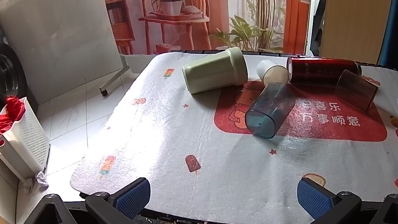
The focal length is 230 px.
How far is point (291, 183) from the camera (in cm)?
33.7
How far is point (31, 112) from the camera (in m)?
0.920
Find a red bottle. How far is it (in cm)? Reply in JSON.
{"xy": [323, 68], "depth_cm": 49.1}
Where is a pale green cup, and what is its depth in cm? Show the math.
Location: (216, 73)
Opposite edges: (184, 78), (245, 64)
Span in pixels = √((245 - 184)² + (78 - 64)²) = 63 px
Physical span ≈ 13.2 cm
Distance = focal length · physical span / span in pixels = 230 · 13.2 / 63 = 48.2 cm
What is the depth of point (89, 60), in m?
1.513
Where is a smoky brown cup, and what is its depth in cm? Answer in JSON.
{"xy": [355, 92], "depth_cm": 42.9}
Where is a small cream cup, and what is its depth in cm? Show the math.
Location: (272, 72)
Opposite edges: (256, 74), (287, 70)
Span in pixels = √((287 - 256)² + (74 - 70)²) = 31 px
Physical span ≈ 7.0 cm
Distance = focal length · physical span / span in pixels = 230 · 7.0 / 31 = 51.9 cm
